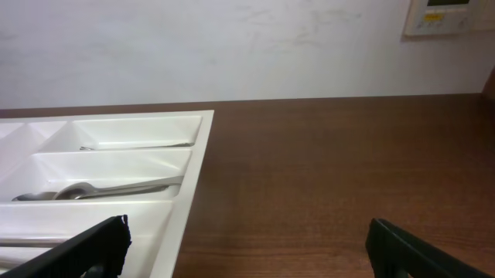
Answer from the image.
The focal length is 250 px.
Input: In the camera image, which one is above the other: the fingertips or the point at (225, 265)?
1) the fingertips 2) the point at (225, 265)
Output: 1
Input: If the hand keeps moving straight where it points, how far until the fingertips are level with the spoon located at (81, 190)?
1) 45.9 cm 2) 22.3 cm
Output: 2
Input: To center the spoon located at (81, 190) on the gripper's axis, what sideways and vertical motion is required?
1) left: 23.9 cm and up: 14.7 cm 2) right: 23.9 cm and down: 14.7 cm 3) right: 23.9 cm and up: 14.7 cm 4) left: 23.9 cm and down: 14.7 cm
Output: 4
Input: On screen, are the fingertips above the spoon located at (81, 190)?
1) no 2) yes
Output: 1
